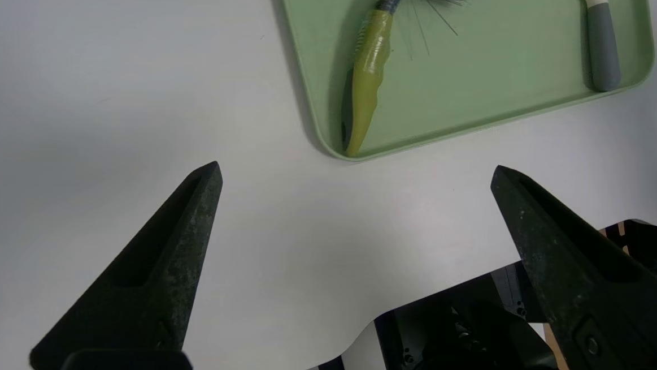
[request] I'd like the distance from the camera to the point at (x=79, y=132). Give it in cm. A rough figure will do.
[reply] 27 cm
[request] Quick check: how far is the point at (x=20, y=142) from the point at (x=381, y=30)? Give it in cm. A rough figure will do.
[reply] 28 cm
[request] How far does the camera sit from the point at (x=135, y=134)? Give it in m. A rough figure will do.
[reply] 0.28 m
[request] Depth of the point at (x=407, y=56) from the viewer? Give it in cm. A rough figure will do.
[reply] 33 cm
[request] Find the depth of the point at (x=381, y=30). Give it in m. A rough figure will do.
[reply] 0.29 m
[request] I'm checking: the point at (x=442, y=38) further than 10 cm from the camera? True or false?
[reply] true
